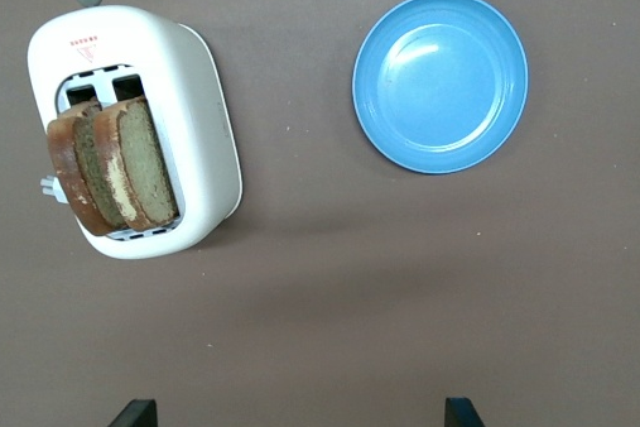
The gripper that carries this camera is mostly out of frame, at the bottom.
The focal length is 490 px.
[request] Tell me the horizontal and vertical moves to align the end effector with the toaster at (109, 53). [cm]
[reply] 17.9 to the left; 18.3 up
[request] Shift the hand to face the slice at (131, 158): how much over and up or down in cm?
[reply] 14.7 to the left; 9.4 up
